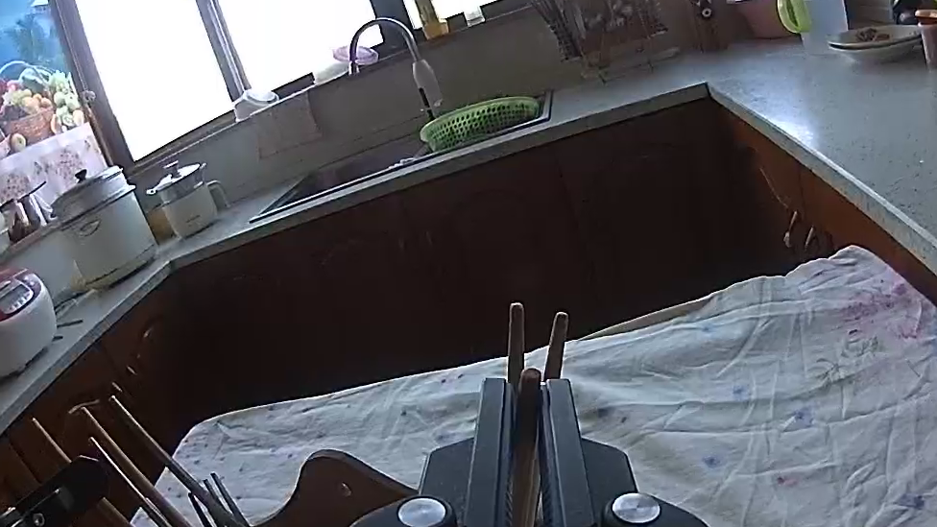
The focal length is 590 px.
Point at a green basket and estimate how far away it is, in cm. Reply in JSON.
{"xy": [459, 128], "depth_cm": 133.8}
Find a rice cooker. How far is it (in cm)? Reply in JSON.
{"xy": [102, 219], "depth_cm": 132.7}
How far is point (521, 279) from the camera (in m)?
1.348
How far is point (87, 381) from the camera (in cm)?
102.3
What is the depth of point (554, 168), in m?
1.240
